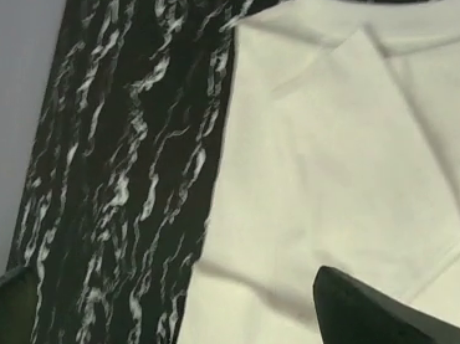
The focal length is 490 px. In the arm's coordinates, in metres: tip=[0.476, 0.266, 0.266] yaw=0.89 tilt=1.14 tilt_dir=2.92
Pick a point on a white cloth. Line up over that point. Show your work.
White cloth: pixel (389, 129)
Going straight down, the gripper lands at: (441, 260)
Offset right in the image: about -0.029 m
Offset up in the image: about 0.095 m
Image right, in the arm's axes = (cos(yaw), sin(yaw)) = (cos(0.89), sin(0.89)) = (0.629, 0.777)
Image up, in the arm's axes = (-sin(yaw), cos(yaw)) = (-0.777, 0.629)
Move = offset right * image right + offset up * image up = -0.029 * (0.629, 0.777) + 0.095 * (-0.777, 0.629) = (-0.092, 0.037) m
Goal = tip + move = (0.476, 0.266) + (-0.092, 0.037) = (0.384, 0.303) m
Length of the move = sqrt((-0.092)^2 + 0.037^2) = 0.099 m
Already lined up (within 0.02 m)? 0.099 >= 0.02, so no
